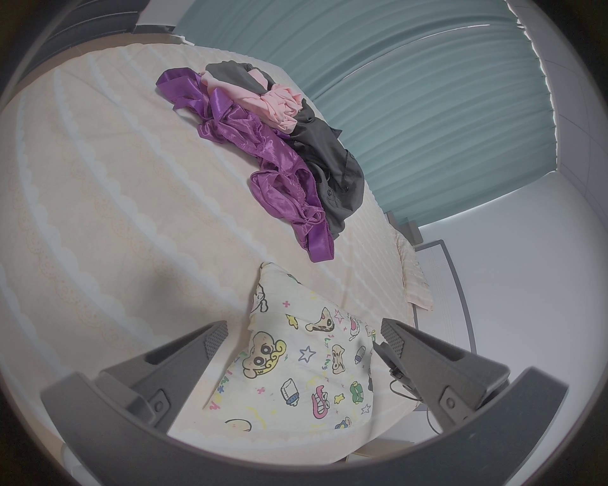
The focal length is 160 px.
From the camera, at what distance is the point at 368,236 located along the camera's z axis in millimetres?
687

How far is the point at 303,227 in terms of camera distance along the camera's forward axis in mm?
282

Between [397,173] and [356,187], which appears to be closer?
[356,187]

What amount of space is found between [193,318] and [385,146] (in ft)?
5.27

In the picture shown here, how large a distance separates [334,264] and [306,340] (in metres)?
0.21

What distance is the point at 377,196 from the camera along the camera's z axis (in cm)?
155.9

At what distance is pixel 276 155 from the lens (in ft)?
0.84

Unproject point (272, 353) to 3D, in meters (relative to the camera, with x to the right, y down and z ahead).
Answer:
(-0.028, 0.104, 0.135)

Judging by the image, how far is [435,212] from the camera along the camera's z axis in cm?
151.2

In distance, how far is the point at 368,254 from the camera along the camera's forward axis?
1.975 feet

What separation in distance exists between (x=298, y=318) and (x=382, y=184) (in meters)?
1.63

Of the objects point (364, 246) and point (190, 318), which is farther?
point (364, 246)

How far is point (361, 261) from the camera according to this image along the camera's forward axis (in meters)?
0.52

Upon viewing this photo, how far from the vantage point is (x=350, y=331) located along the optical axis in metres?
0.25

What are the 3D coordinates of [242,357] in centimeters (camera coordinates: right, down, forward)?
(-5.9, 11.1, 13.4)

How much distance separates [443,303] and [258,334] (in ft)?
5.12

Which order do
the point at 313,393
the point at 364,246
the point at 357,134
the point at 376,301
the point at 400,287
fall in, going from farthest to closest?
1. the point at 357,134
2. the point at 400,287
3. the point at 364,246
4. the point at 376,301
5. the point at 313,393

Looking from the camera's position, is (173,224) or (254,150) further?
(254,150)

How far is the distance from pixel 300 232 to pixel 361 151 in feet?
4.46

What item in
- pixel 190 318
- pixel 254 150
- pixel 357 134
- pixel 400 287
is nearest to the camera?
pixel 190 318

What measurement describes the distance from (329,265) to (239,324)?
23.2cm

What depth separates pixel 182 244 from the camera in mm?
145

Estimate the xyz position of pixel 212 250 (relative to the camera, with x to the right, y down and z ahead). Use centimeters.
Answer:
(-10.1, 0.9, 16.9)
